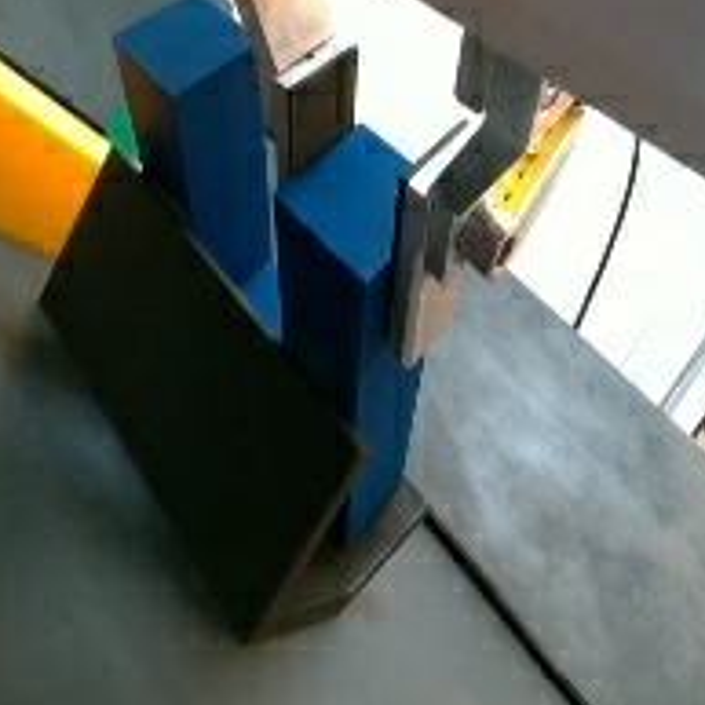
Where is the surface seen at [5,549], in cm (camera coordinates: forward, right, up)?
(10.7, -6.8, -2.9)

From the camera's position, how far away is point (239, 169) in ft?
0.587

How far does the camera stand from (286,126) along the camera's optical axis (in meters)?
0.127

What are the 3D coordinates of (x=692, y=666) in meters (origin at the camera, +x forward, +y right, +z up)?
(0.330, 0.196, -0.136)

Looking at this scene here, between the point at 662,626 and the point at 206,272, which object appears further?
the point at 662,626

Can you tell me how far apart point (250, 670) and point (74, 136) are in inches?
6.55

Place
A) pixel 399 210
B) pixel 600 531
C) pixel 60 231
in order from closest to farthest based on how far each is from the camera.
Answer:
pixel 399 210
pixel 60 231
pixel 600 531

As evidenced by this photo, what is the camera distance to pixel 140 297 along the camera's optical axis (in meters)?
0.172

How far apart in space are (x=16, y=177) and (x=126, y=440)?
0.093 meters

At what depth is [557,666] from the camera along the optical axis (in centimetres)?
32.0

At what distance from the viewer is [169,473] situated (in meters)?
0.159

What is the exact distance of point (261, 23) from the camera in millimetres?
118

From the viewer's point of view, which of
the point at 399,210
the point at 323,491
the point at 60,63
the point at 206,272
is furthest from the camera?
the point at 60,63

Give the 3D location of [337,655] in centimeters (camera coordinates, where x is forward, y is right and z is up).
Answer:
(17.1, -0.4, -6.9)

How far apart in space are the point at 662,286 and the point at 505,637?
32.7 centimetres

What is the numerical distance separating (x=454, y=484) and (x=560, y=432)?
90mm

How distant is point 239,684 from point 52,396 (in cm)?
8.2

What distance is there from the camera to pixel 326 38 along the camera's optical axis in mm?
131

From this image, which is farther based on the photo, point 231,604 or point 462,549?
point 462,549

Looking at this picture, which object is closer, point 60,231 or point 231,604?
point 231,604

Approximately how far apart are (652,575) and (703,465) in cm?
9.2

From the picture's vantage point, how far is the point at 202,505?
0.501 ft

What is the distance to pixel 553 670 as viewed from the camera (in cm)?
32.1
